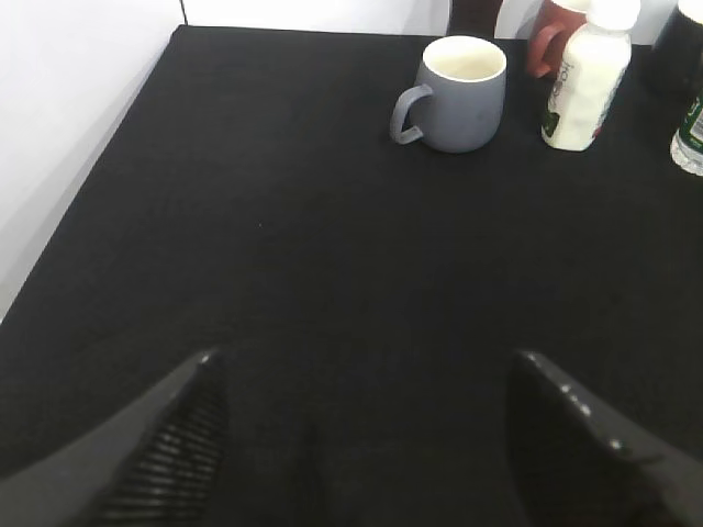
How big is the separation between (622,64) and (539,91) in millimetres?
135

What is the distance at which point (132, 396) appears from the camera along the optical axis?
35.8cm

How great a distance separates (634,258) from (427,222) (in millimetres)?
168

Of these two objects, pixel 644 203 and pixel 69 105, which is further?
pixel 69 105

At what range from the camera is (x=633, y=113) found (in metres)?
0.579

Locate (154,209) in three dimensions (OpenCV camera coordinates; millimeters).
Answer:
(-173, -31, 475)

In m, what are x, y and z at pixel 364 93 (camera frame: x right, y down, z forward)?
(0.014, -0.168, 0.603)

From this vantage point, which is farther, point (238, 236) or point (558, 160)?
point (558, 160)

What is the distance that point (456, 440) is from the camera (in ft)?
1.112

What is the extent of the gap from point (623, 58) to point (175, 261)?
1.367ft

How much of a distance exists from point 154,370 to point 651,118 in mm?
541

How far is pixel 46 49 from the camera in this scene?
51.5 cm

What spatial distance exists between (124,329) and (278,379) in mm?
121

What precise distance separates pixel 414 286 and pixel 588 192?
198mm

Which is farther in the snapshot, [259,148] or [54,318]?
[259,148]

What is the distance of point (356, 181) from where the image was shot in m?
0.501

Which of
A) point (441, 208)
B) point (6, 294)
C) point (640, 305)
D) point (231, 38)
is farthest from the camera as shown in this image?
point (231, 38)

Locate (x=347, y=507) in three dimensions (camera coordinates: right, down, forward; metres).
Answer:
(-0.002, 0.151, 0.313)

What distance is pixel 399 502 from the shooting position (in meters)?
0.315

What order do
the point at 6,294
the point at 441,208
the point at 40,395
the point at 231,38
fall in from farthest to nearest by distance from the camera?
the point at 231,38, the point at 6,294, the point at 441,208, the point at 40,395

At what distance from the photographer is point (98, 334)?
390 millimetres

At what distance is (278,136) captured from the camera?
548mm

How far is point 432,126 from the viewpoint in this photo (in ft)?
1.703
